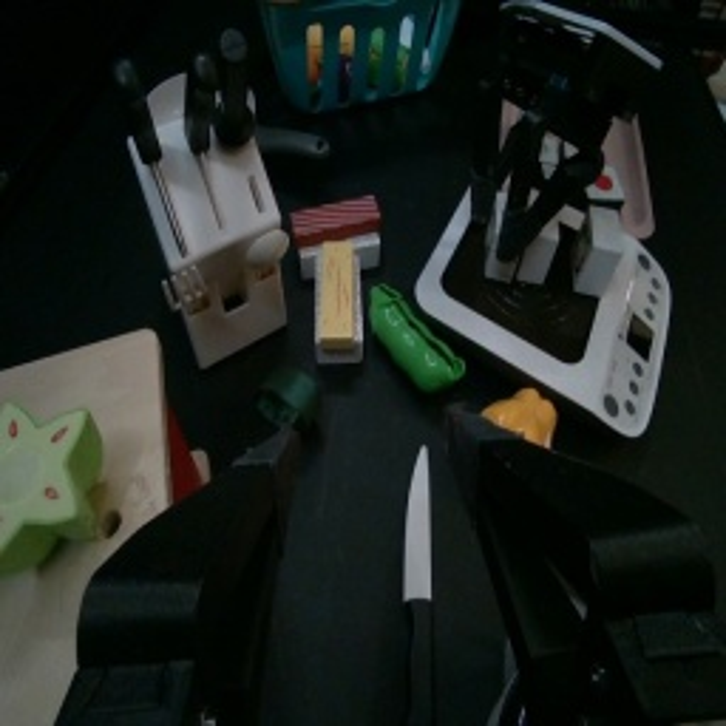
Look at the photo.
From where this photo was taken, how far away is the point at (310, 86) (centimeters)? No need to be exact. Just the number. 44
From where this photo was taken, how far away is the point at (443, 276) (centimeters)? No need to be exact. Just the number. 34
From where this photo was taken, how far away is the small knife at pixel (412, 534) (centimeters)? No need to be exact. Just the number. 27
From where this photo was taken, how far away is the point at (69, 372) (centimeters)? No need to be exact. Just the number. 20
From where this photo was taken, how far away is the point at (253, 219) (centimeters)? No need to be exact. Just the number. 26
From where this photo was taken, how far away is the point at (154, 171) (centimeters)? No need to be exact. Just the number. 26
